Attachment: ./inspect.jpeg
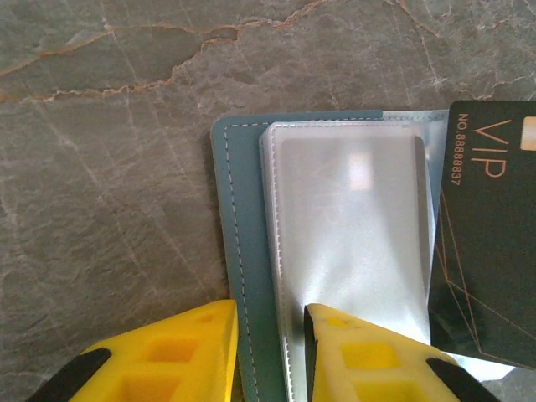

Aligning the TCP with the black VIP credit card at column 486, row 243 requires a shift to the right.
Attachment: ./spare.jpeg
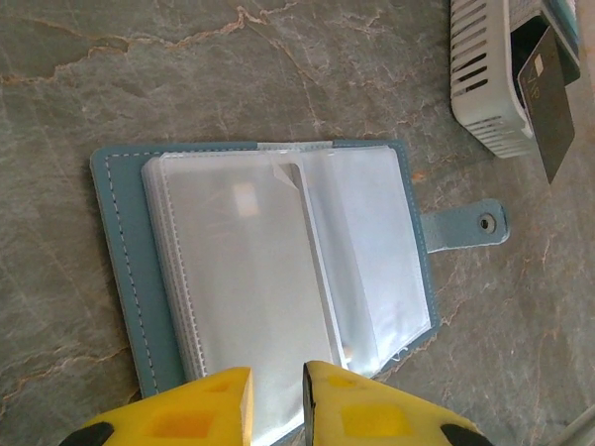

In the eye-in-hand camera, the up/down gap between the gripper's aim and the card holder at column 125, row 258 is 21 millimetres up.
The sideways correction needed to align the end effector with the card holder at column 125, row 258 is 42 millimetres to the left.
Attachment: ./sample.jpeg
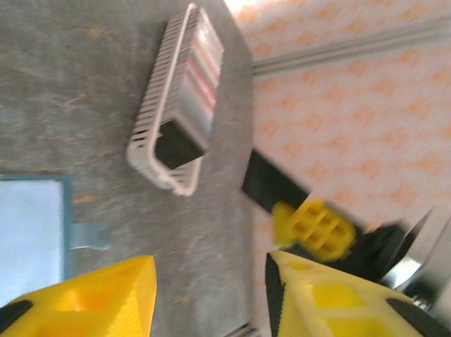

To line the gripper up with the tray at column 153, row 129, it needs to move 63 millimetres to the left.
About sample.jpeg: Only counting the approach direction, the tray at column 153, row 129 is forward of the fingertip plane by 222 millimetres.
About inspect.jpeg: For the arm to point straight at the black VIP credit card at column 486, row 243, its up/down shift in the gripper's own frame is 14 millimetres up.
